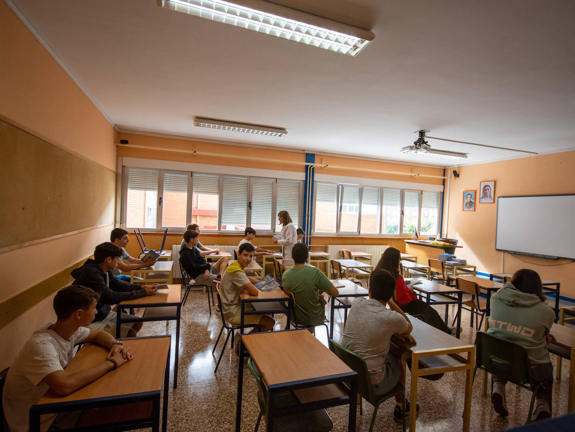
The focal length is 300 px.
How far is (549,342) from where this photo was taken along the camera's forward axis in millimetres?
2209

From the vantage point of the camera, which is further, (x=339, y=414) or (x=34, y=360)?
(x=339, y=414)

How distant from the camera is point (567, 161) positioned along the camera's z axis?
561cm

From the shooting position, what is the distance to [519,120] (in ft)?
13.7

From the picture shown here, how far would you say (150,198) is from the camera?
19.9ft

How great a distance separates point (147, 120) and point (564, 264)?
26.7 ft

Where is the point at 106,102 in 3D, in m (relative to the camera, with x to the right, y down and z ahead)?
(-2.63, -1.65, 4.35)

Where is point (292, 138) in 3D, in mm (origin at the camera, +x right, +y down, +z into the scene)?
(111, -1605, 6108)

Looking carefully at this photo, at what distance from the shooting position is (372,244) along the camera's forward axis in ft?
25.3

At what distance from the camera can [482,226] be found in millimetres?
7175

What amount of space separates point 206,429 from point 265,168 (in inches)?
209

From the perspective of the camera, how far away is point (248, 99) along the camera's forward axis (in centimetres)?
398

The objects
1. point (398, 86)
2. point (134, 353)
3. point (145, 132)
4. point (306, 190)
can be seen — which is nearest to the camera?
point (134, 353)

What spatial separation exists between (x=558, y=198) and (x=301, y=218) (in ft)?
16.9

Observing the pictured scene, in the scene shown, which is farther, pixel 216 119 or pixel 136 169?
pixel 136 169

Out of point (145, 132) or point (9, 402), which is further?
point (145, 132)

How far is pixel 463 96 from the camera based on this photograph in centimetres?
348

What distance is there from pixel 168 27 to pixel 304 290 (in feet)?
8.34

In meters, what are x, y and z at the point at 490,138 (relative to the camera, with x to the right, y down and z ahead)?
(3.65, -1.39, 5.25)

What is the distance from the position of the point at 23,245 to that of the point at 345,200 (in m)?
6.31

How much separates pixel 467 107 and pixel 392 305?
2.99 meters

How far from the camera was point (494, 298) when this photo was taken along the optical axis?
2.42m

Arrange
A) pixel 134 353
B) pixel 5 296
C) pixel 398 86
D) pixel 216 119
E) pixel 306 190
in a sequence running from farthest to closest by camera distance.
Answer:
pixel 306 190
pixel 216 119
pixel 398 86
pixel 5 296
pixel 134 353
